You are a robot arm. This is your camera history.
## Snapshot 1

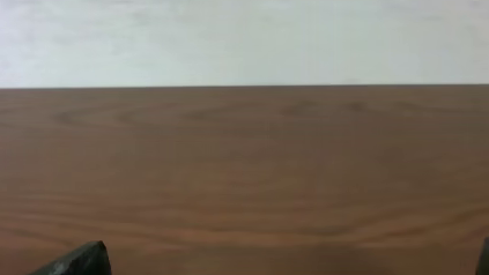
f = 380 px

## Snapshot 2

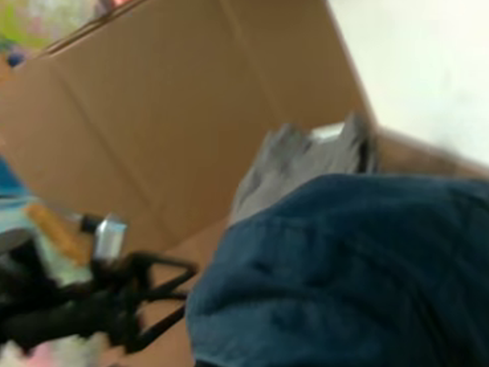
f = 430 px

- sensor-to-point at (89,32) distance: 94 centimeters.
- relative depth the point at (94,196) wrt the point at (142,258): 53 centimeters.
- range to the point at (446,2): 64 centimeters.
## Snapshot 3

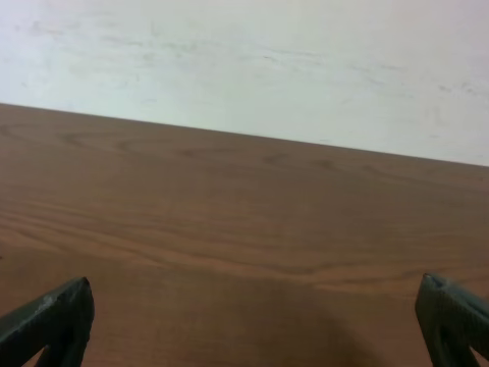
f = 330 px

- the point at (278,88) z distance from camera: 56 centimeters.
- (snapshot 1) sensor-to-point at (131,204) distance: 39 centimeters.
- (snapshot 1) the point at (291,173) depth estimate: 41 centimeters.
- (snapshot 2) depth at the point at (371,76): 102 centimeters.
